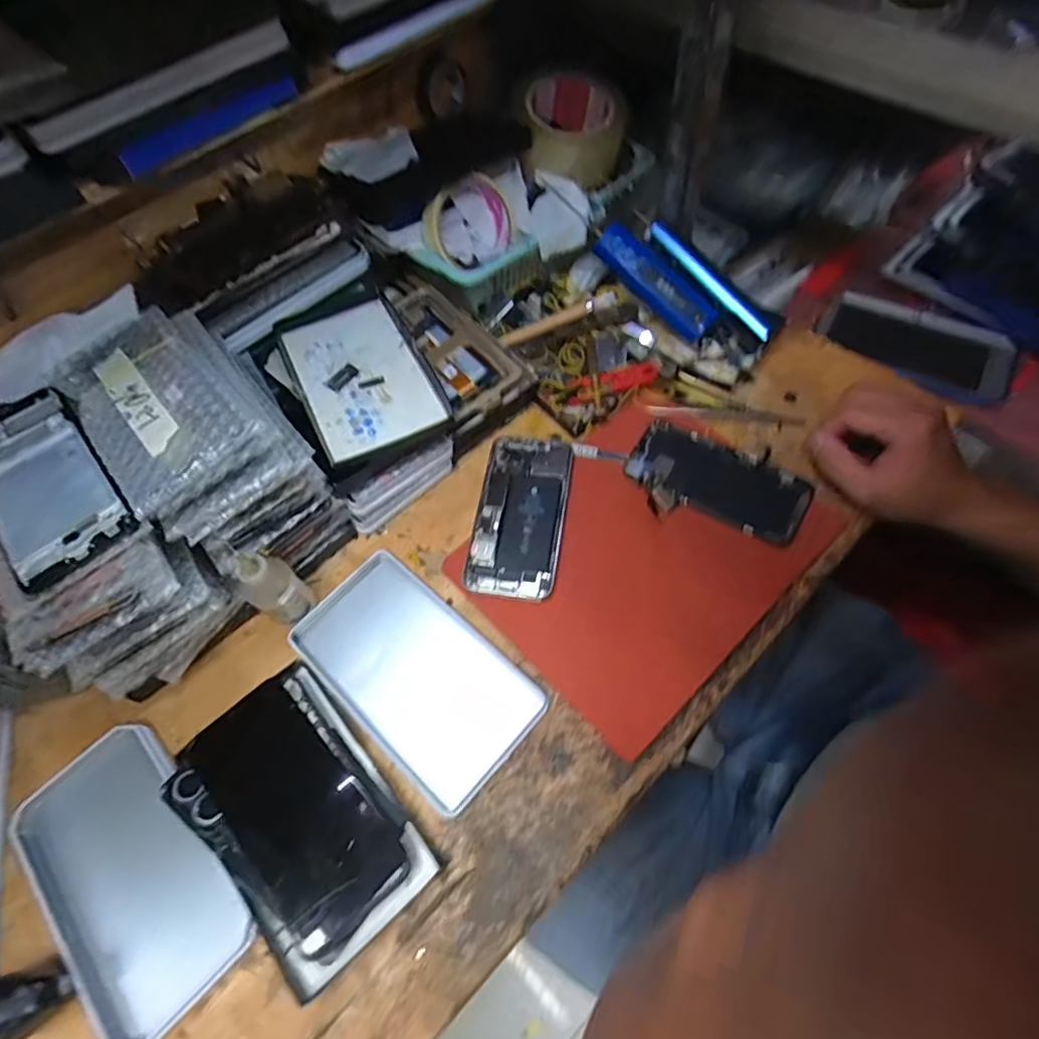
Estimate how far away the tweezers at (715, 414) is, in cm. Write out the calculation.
Edge pixels: (645, 407), (805, 419)
Physical size across the line of sight ≈ 14.3 cm
Size in pixels = √((805 - 645)² + (419 - 407)²) = 160 px
Focal length ≈ 560 px
Depth = focal length · physical size / size in pixels = 560 · 14.3 / 160 = 50.0 cm
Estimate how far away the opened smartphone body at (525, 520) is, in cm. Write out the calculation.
Edge pixels: (532, 439), (504, 598)
Physical size across the line of sight ≈ 13.4 cm
Size in pixels = √((532 - 504)² + (598 - 439)²) = 161 px
Depth = focal length · physical size / size in pixels = 560 · 13.4 / 161 = 46.6 cm
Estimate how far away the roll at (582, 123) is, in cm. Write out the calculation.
Edge pixels: (584, 72), (584, 189)
Physical size across the line of sight ≈ 11.7 cm
Size in pixels = 189 - 72 = 117 px
Depth = focal length · physical size / size in pixels = 560 · 11.7 / 117 = 56.0 cm
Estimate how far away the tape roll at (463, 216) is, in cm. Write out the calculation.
Edge pixels: (429, 245), (506, 199)
Physical size across the line of sight ≈ 8.6 cm
Size in pixels = √((506 - 429)² + (245 - 199)²) = 90 px
Depth = focal length · physical size / size in pixels = 560 · 8.6 / 90 = 53.5 cm
